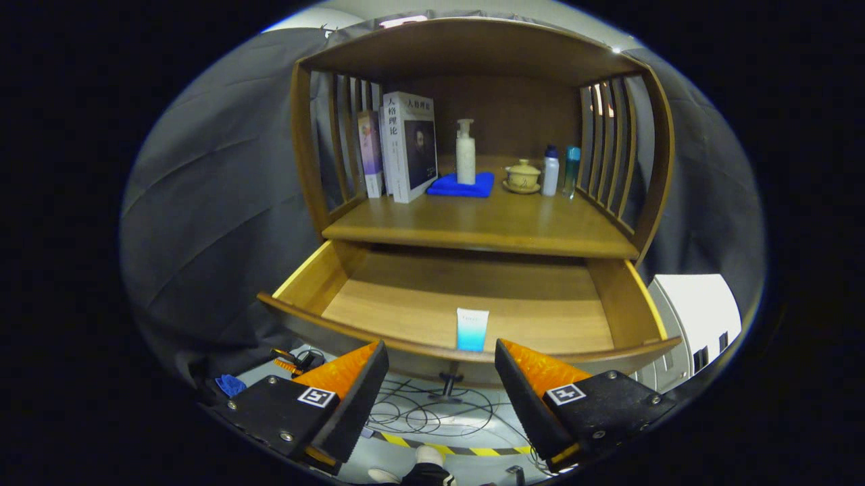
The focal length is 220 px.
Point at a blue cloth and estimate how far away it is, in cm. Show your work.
Location: (442, 187)
Opposite edges: (430, 184), (492, 184)
Apparent size = 492 - 430 = 62 px
Physical size ≈ 13.7 cm
Depth = focal length * physical size / apparent size = 220 * 13.7 / 62 = 48.6 cm
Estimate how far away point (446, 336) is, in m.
0.290
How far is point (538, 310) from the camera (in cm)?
32.2
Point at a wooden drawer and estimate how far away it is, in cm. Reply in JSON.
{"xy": [374, 291], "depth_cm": 37.6}
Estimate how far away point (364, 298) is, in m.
0.358
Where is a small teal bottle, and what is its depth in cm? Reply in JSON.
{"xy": [572, 164], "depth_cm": 40.4}
